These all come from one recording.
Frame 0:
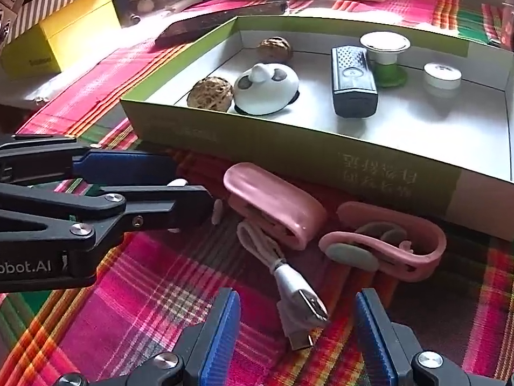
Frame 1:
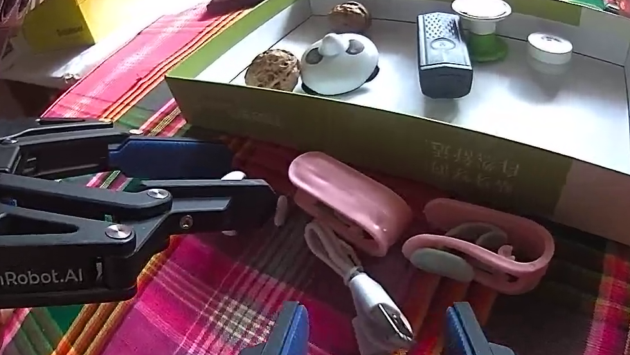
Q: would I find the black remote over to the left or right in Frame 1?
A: right
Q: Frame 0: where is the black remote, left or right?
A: right
